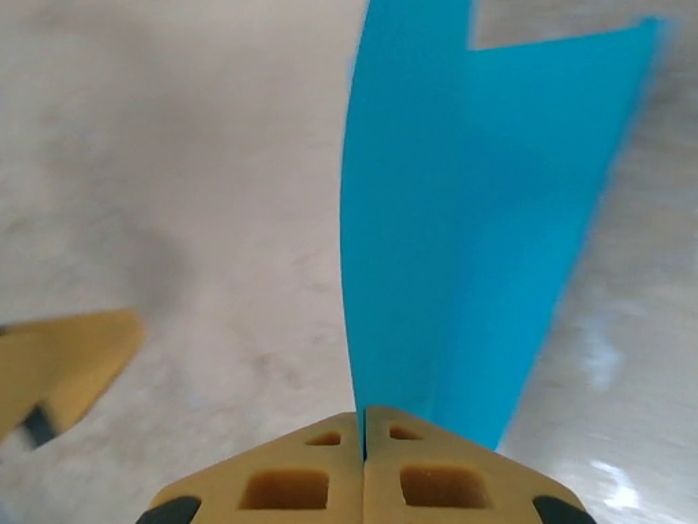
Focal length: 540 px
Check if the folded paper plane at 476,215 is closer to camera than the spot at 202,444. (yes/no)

Yes

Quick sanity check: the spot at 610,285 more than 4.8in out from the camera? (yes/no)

Yes

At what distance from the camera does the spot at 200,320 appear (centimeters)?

Approx. 29.6cm

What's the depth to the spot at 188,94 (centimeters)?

Approx. 27.9cm

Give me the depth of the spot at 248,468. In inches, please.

Approx. 2.8in

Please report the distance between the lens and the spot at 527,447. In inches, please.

Approx. 7.4in

